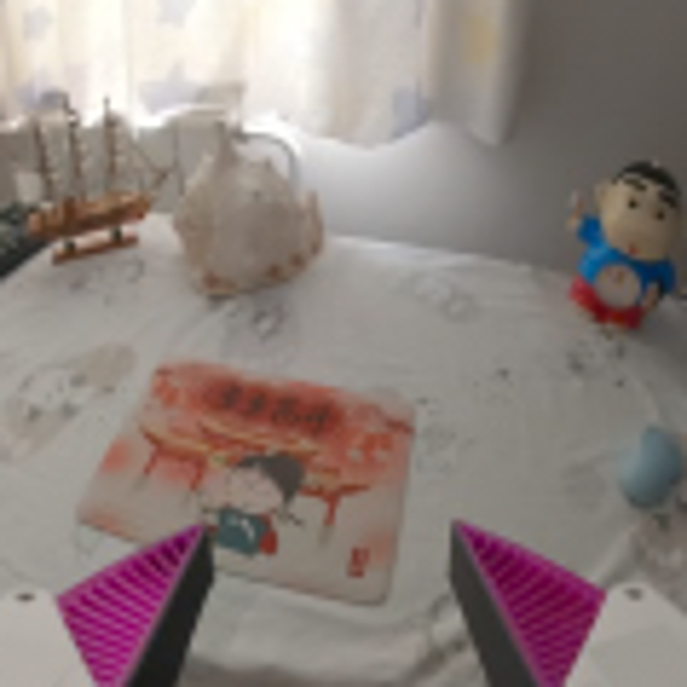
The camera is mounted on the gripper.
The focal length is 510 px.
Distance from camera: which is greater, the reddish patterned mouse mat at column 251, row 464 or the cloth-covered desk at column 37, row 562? The reddish patterned mouse mat
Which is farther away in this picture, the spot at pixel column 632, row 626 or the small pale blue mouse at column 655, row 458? The small pale blue mouse at column 655, row 458
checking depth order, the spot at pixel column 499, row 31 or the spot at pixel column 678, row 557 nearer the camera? The spot at pixel column 678, row 557
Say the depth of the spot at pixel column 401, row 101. 69.5 cm
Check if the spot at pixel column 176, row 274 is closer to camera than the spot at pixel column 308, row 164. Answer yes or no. Yes
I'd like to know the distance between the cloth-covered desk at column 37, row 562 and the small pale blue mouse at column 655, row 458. 55.4 cm
